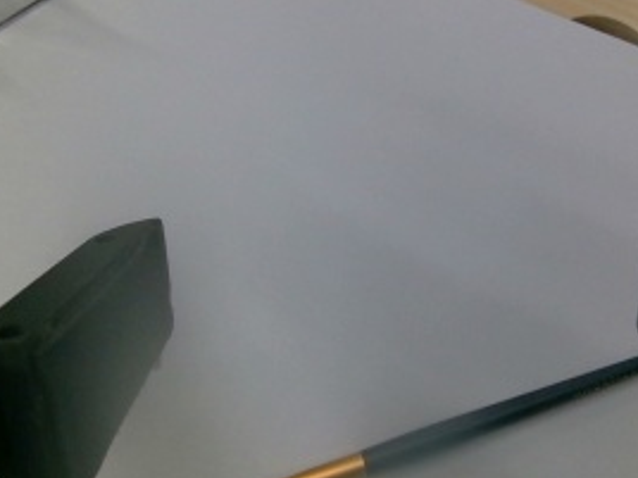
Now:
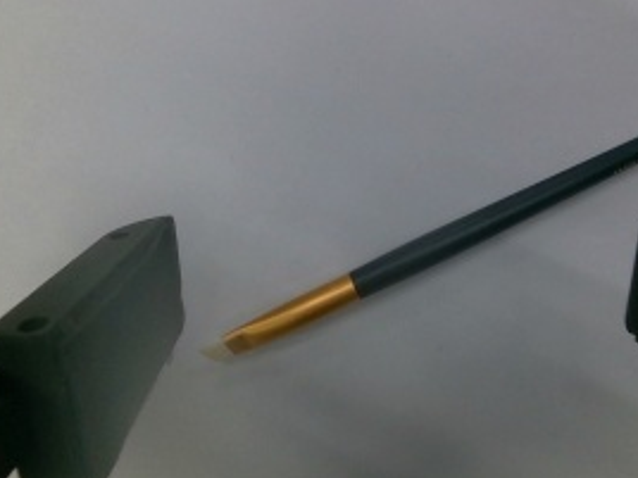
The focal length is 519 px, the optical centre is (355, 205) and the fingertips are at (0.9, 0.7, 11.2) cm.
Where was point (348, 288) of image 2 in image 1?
[358, 465]
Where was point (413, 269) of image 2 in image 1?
[415, 455]
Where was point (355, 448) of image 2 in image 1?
out of view
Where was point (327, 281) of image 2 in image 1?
[340, 458]
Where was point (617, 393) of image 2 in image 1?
out of view
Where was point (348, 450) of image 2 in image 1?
out of view
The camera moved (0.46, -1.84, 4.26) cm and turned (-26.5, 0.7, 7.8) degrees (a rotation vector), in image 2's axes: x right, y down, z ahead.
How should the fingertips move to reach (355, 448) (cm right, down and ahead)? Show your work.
In image 1: out of view, so can't triangulate
Depth ≈ 13.1 cm
Right of the camera = (x - centre x) · depth / focal length = (355 - 355) · 13.1 / 519 = 0.0 cm
Down from the camera = (y - centre y) · depth / focal length = (448 - 205) · 13.1 / 519 = 6.1 cm
Offset = (right, down, depth) - fingertips = (0.0, 6.1, 13.1) - (0.9, 0.7, 11.2) = (-0.9, 5.4, 1.9) cm
Between the fingers? no
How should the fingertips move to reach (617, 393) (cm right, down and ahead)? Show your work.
In image 1: out of view, so can't triangulate
Depth ≈ 12.9 cm
Right of the camera = (x - centre x) · depth / focal length = (617 - 355) · 12.9 / 519 = 6.5 cm
Down from the camera = (y - centre y) · depth / focal length = (393 - 205) · 12.9 / 519 = 4.7 cm
Offset = (right, down, depth) - fingertips = (6.5, 4.7, 12.9) - (0.9, 0.7, 11.2) = (5.6, 4.0, 1.7) cm
Between the fingers? no
